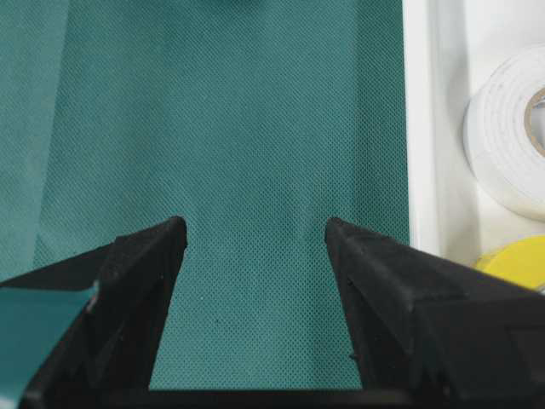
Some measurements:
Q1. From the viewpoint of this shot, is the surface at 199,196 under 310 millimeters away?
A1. yes

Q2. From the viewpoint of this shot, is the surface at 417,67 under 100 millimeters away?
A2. no

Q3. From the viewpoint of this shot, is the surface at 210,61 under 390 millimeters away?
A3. yes

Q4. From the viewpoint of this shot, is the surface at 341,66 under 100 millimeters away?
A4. no

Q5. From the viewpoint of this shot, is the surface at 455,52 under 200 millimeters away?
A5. no

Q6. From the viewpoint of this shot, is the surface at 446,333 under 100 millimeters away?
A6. yes

